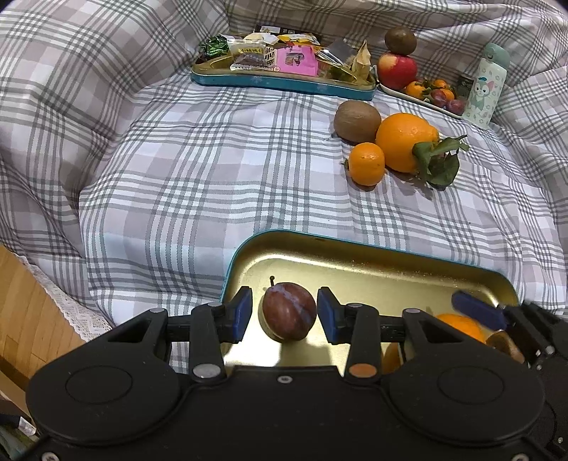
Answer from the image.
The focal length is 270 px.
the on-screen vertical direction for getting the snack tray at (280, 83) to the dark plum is down
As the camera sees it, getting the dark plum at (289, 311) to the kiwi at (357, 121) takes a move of 0.080 m to the right, 0.181 m up and 0.110 m forward.
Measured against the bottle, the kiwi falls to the left in the image.
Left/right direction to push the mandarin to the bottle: right.
